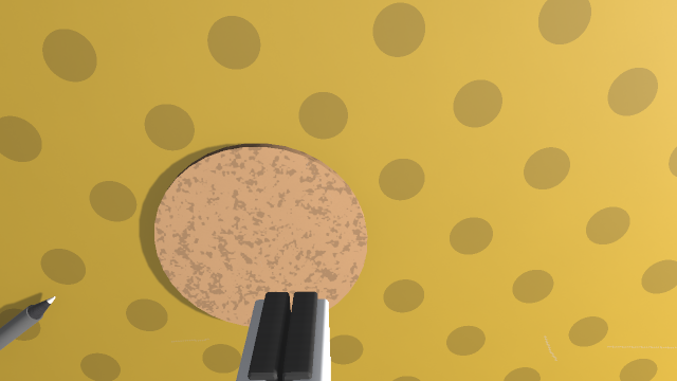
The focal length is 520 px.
Q1. Of the two, point <153, 328> and point <147, 181>, which is closest to the camera?
A1. Point <147, 181>

Q2. What is the depth value of the coaster at pixel <259, 230>?
A2. Around 8.8 in

Q3. Looking at this photo, what's the depth of point <615, 225>?
A3. Around 9.1 in

Q4. Let me know whether point <58, 32> is farther from the camera than 4 in.
A4. Yes

